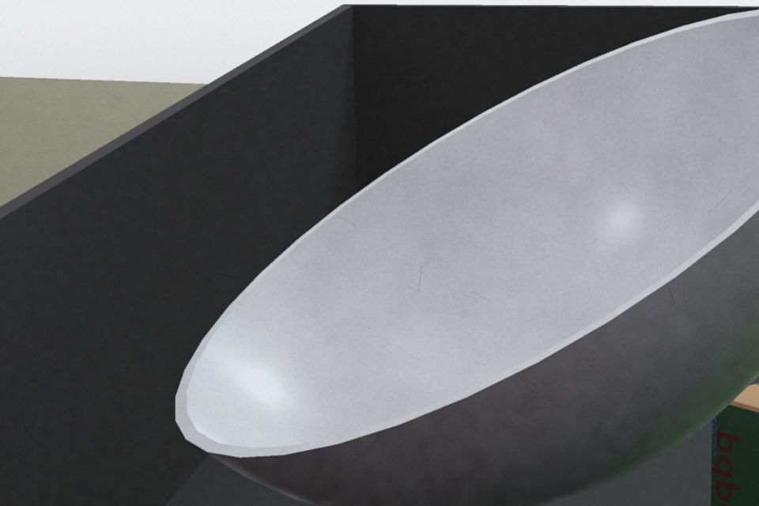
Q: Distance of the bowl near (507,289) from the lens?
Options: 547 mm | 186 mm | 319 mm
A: 547 mm
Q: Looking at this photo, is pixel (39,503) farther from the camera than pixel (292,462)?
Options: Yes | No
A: Yes
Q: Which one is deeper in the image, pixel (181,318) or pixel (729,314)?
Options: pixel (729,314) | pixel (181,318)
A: pixel (181,318)
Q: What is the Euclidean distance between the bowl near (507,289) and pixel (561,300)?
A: 15 mm.
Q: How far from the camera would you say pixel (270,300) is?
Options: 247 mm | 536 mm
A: 536 mm
